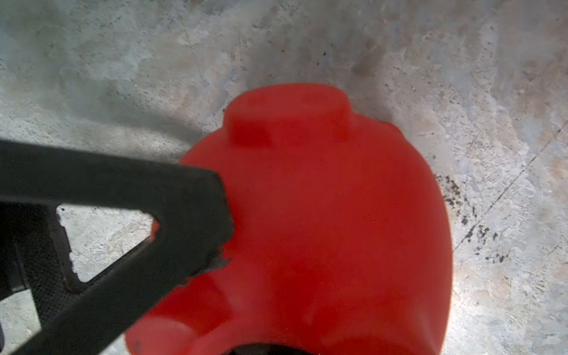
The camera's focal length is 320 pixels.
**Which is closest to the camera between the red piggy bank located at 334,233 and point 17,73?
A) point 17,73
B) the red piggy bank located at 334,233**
B

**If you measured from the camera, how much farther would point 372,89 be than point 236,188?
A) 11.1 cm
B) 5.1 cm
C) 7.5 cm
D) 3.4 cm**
C

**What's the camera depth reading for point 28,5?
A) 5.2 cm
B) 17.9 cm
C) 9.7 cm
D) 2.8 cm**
B

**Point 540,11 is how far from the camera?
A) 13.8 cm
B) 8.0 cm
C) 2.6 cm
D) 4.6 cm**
A

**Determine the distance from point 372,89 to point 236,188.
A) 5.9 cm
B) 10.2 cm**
B

